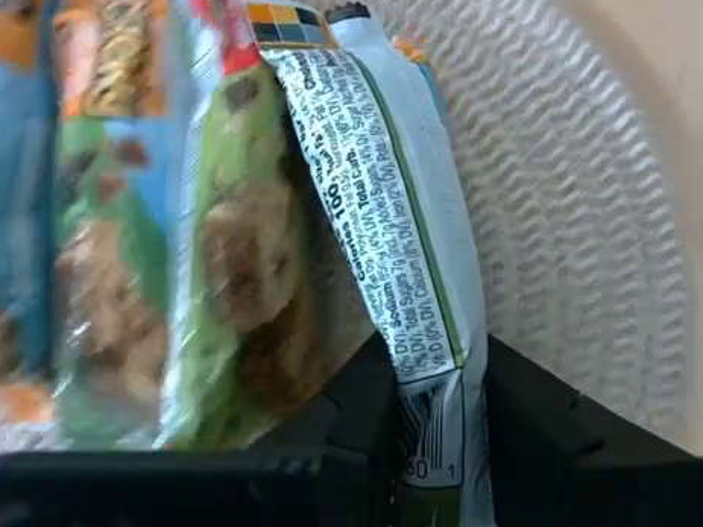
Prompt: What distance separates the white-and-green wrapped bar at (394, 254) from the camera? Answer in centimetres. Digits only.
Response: 8.1

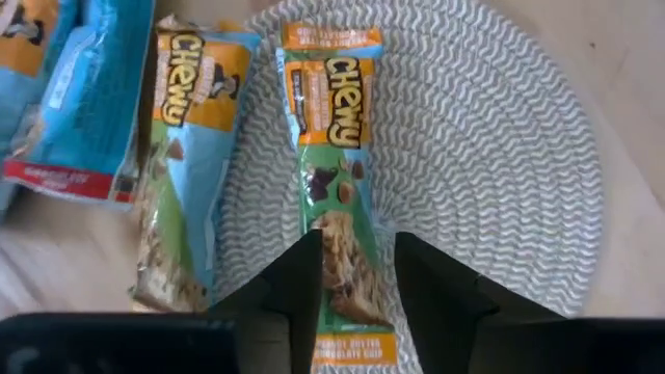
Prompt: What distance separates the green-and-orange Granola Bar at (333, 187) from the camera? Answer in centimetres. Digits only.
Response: 11.9

